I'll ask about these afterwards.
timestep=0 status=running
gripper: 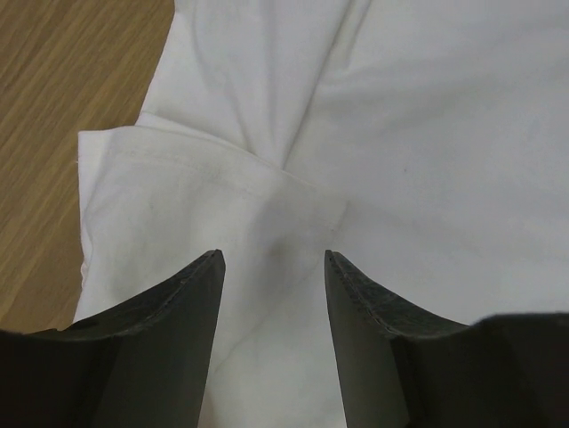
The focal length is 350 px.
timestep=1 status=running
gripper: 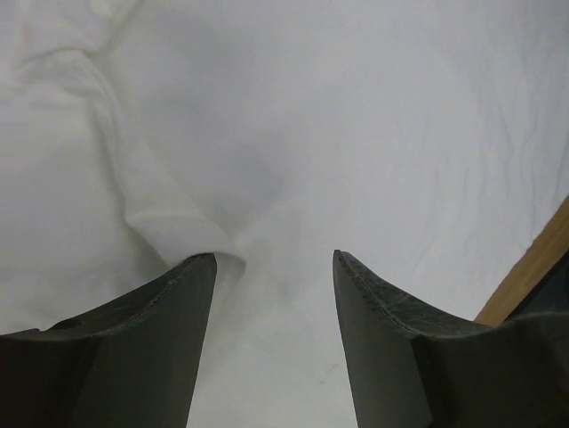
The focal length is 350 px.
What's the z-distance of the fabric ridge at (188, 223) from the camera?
Estimated at 16.3 centimeters.

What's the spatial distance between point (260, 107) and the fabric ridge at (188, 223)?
Roughly 6.5 centimeters.

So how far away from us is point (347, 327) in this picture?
Point (347, 327) sits about 11.6 centimeters away.

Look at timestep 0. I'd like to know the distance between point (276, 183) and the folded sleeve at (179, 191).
5.6 centimeters or so.

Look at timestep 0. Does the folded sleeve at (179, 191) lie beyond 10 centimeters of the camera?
yep

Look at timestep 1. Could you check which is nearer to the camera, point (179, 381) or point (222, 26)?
Point (179, 381) is closer.

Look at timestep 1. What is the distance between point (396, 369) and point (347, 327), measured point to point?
It comes to 5.1 centimeters.

